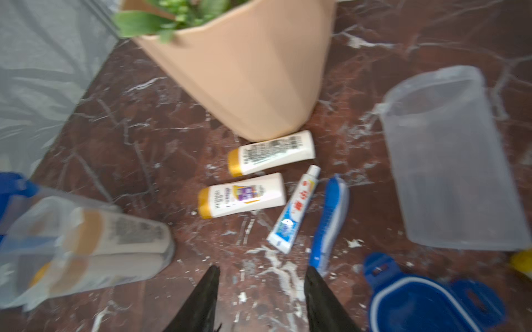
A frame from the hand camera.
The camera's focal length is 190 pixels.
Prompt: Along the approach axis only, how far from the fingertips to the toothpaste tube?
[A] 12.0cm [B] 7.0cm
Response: A

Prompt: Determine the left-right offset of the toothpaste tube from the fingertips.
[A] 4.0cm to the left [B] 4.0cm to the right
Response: B

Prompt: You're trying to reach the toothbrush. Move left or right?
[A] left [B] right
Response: B

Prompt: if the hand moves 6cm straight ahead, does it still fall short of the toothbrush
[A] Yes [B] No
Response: A

